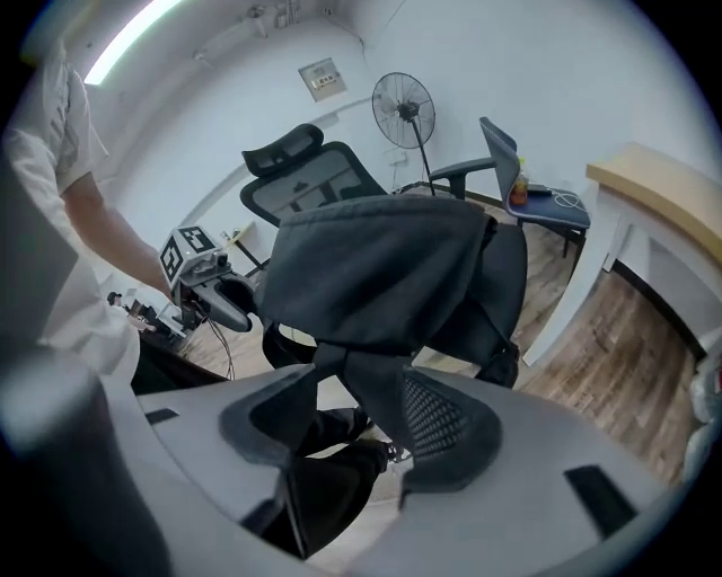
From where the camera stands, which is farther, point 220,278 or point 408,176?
point 408,176

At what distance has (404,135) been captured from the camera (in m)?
1.49

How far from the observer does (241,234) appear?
2.11 m

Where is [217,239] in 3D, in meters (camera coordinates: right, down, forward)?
(-2.334, -0.699, 2.199)

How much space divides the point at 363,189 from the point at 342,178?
0.11 meters

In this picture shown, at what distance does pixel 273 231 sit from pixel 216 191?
42.21 inches

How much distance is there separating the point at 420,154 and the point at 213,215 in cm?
316.7

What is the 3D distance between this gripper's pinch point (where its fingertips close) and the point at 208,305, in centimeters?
22.5

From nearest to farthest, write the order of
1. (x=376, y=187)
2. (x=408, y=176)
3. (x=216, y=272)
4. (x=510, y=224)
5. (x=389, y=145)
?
(x=216, y=272)
(x=510, y=224)
(x=376, y=187)
(x=389, y=145)
(x=408, y=176)

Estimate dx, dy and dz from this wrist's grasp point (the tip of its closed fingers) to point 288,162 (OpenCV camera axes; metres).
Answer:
(-0.295, -0.540, 0.467)

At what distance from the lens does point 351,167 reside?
0.68 m

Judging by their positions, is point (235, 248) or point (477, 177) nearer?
point (477, 177)

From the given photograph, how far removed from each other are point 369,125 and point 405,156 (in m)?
0.71

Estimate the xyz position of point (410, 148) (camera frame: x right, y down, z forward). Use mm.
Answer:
(522, -1503, 1573)

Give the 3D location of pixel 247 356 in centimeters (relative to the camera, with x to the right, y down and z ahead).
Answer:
(-124.5, 79.6, 155.3)

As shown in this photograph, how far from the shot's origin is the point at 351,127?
73.55 inches

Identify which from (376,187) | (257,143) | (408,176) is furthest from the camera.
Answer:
(408,176)

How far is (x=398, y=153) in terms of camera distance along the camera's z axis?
220.8cm

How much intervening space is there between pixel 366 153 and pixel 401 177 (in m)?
0.67

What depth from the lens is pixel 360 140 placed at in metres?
2.00

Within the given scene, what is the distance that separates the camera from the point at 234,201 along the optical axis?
1996mm

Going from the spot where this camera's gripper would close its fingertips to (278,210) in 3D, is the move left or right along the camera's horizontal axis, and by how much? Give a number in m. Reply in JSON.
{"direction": "left", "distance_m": 0.303}

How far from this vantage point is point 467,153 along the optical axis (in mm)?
1258

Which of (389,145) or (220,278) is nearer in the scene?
(220,278)

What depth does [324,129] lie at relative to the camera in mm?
1809

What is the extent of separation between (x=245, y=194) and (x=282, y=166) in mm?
192
